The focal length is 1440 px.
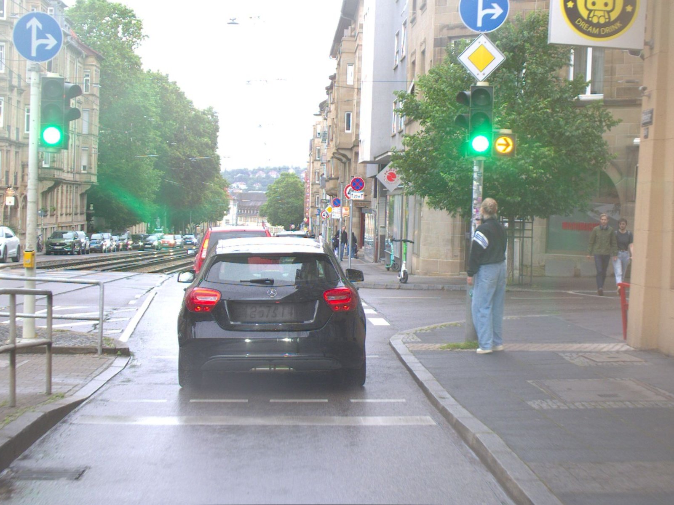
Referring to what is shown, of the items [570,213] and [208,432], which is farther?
[570,213]

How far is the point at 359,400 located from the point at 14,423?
3677 millimetres

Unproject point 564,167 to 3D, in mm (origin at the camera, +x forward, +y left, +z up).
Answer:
(35917, -5635, 2098)

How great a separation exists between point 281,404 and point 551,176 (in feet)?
76.3

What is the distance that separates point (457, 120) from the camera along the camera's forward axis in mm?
35032

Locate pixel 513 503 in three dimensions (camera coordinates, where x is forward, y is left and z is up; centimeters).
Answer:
(811, -99, -140)

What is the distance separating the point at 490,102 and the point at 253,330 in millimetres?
23138

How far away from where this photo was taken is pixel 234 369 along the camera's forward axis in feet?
42.0

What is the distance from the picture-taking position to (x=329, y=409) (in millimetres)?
12442

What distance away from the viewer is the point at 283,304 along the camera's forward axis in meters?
12.8

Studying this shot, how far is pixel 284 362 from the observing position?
12.7m

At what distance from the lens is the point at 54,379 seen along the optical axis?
12.6 metres

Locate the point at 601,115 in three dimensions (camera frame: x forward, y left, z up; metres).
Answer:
(36.13, -6.61, 3.39)

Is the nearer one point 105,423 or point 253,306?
point 105,423

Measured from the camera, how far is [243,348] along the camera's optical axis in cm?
1282

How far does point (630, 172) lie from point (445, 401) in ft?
94.2

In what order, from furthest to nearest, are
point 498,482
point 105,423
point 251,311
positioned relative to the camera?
point 251,311 → point 105,423 → point 498,482

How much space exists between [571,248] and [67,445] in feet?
108

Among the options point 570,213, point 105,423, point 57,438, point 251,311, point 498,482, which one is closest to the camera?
point 498,482

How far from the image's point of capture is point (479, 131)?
3813 centimetres

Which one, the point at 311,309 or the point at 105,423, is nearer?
the point at 105,423

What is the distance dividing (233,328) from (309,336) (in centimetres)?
68

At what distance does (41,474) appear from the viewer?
9.09 meters
